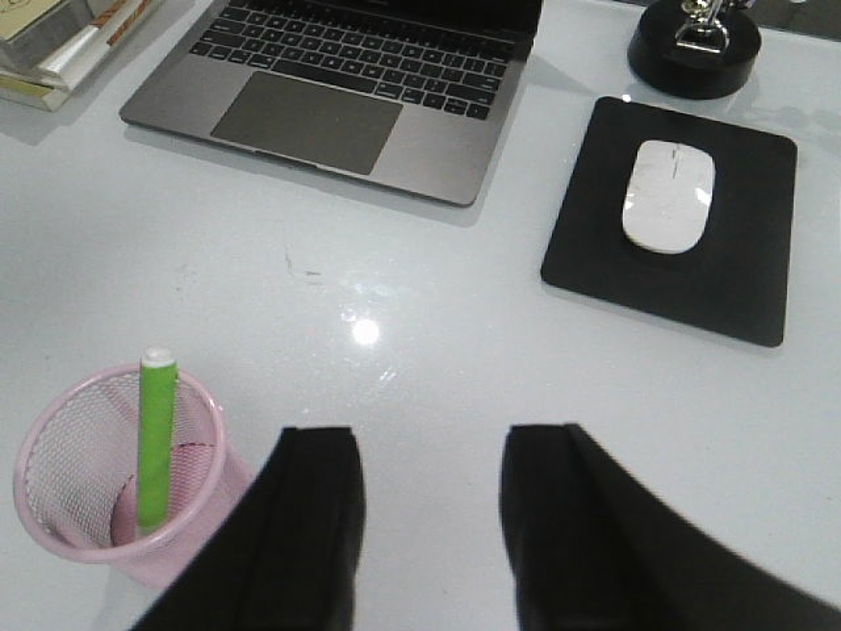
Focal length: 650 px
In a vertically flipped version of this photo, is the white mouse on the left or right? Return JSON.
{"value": "right"}
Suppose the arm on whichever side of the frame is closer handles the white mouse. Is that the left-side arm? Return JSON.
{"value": "no"}
